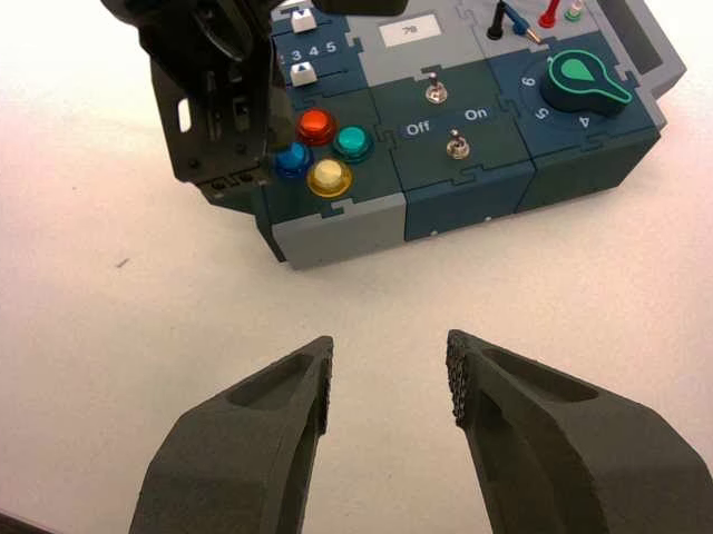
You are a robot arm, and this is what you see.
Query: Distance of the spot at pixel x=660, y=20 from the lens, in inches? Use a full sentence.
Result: The range from the camera to the spot at pixel x=660, y=20 is 18.9 inches.
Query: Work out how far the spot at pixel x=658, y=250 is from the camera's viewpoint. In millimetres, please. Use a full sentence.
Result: From the lens, the spot at pixel x=658, y=250 is about 399 millimetres away.
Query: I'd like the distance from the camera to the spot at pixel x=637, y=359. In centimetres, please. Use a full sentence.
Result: Seen from the camera, the spot at pixel x=637, y=359 lies at a depth of 37.1 centimetres.
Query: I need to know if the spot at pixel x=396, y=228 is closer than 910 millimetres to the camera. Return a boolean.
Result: true
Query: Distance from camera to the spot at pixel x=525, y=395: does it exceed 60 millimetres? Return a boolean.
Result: true
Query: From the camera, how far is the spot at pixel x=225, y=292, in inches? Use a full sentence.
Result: The range from the camera to the spot at pixel x=225, y=292 is 16.4 inches.
